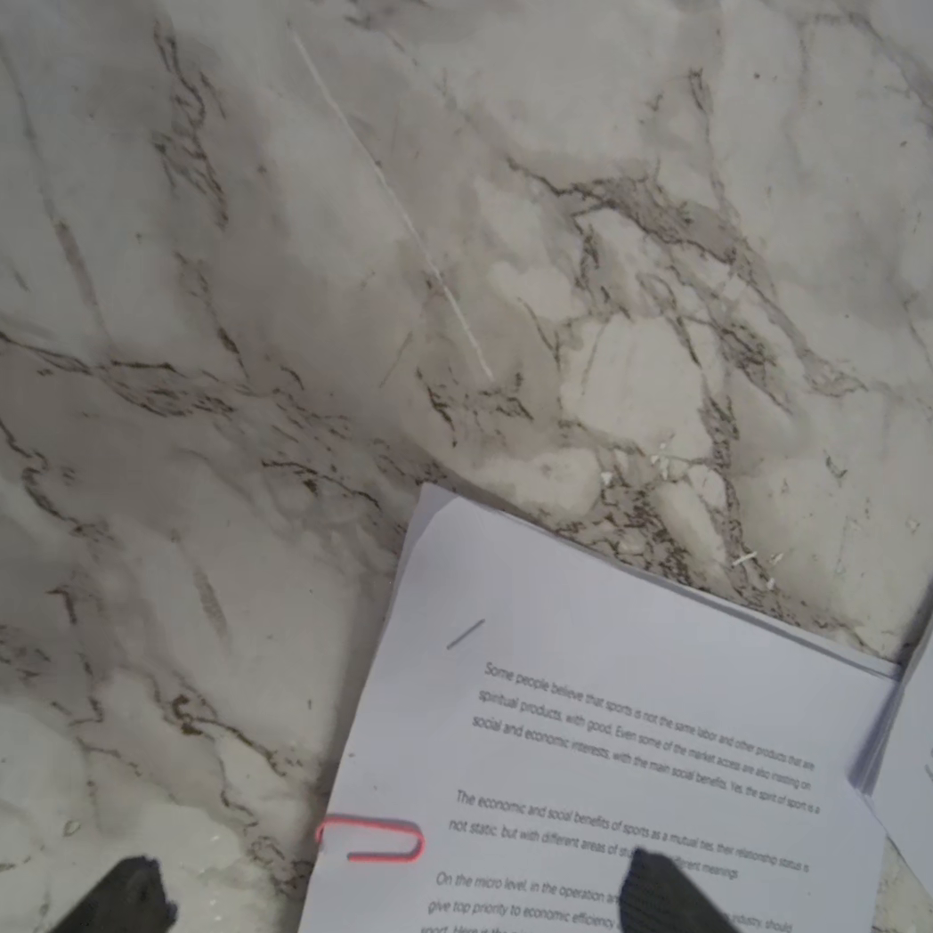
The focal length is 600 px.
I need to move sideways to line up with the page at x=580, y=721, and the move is 0.057 m to the right.
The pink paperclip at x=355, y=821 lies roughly 0.050 m from the fingertips.
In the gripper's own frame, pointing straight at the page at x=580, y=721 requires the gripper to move down.
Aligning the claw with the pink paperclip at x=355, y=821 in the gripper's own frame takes 0.006 m to the left and 0.032 m down.
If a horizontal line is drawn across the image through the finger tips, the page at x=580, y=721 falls above it.
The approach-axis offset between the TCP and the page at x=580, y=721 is 0.068 m.
